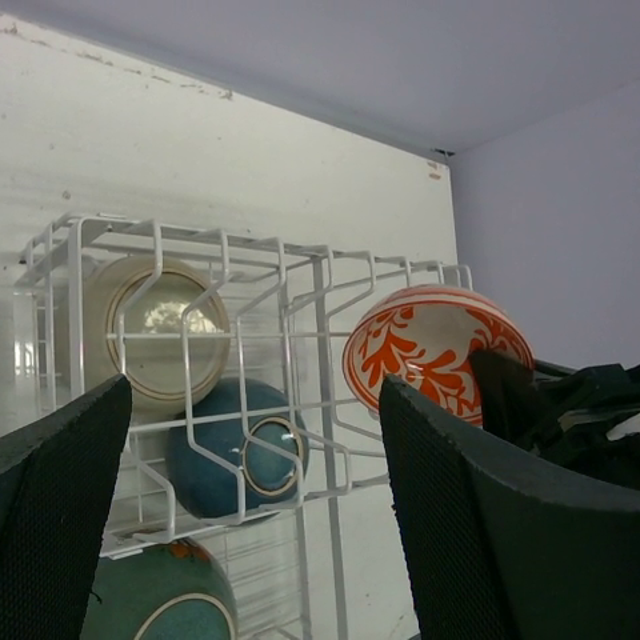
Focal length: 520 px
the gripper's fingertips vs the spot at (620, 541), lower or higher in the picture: Higher.
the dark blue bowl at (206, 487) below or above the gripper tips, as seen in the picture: Below.
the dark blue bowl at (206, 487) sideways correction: Left 5.1 centimetres.
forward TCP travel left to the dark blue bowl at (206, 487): 10.7 centimetres.
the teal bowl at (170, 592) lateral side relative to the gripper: Left.
